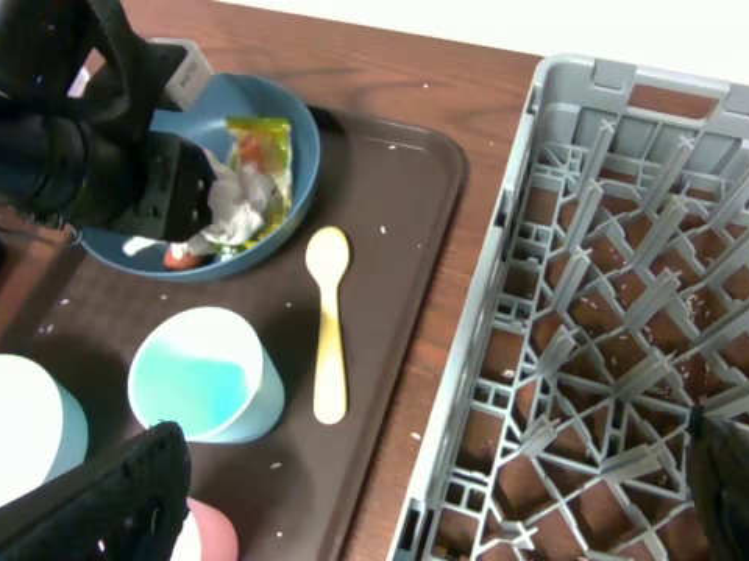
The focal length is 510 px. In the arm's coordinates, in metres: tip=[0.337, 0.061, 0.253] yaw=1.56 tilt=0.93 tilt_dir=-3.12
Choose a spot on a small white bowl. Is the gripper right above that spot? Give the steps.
Small white bowl: at (11, 430)
Spot straight below the gripper: (445, 527)
Gap right in the picture: about -0.302 m
Gap up in the picture: about 0.058 m
Picture right, in the arm's axes = (cos(yaw), sin(yaw)) = (cos(1.56), sin(1.56)) = (0.011, 1.000)
Picture up, in the arm's axes = (-sin(yaw), cos(yaw)) = (-1.000, 0.011)
Move = gap right * picture right + gap up * picture up = -0.302 * (0.011, 1.000) + 0.058 * (-1.000, 0.011) = (-0.061, -0.301) m
New position = tip + move = (0.337, 0.061) + (-0.061, -0.301) = (0.276, -0.240) m
Length of the move = sqrt((-0.061)^2 + (-0.301)^2) = 0.307 m
Lined up (within 0.02 m)? 0.307 >= 0.02, so no
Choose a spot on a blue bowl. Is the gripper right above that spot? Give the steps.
Blue bowl: at (239, 94)
Spot straight below the gripper: (445, 527)
Gap right in the picture: about -0.178 m
Gap up in the picture: about 0.341 m
Picture right, in the arm's axes = (cos(yaw), sin(yaw)) = (cos(1.56), sin(1.56)) = (0.011, 1.000)
Picture up, in the arm's axes = (-sin(yaw), cos(yaw)) = (-1.000, 0.011)
Move = gap right * picture right + gap up * picture up = -0.178 * (0.011, 1.000) + 0.341 * (-1.000, 0.011) = (-0.343, -0.174) m
New position = tip + move = (0.337, 0.061) + (-0.343, -0.174) = (-0.006, -0.113) m
Length of the move = sqrt((-0.343)^2 + (-0.174)^2) = 0.385 m
Lined up (within 0.02 m)? 0.385 >= 0.02, so no
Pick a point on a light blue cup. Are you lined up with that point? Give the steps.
Light blue cup: at (205, 384)
Spot straight below the gripper: (445, 527)
Gap right in the picture: about -0.154 m
Gap up in the picture: about 0.081 m
Picture right, in the arm's axes = (cos(yaw), sin(yaw)) = (cos(1.56), sin(1.56)) = (0.011, 1.000)
Picture up, in the arm's axes = (-sin(yaw), cos(yaw)) = (-1.000, 0.011)
Move = gap right * picture right + gap up * picture up = -0.154 * (0.011, 1.000) + 0.081 * (-1.000, 0.011) = (-0.083, -0.153) m
New position = tip + move = (0.337, 0.061) + (-0.083, -0.153) = (0.254, -0.092) m
Length of the move = sqrt((-0.083)^2 + (-0.153)^2) = 0.174 m
Lined up (within 0.02 m)? 0.174 >= 0.02, so no
